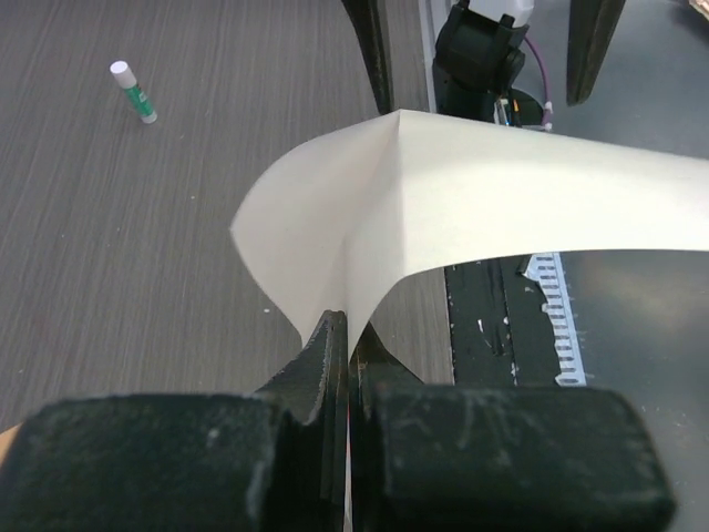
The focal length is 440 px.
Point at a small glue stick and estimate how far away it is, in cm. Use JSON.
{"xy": [122, 71], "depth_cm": 48.9}
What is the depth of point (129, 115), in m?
0.569
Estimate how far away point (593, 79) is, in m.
0.166
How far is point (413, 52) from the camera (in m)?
0.610
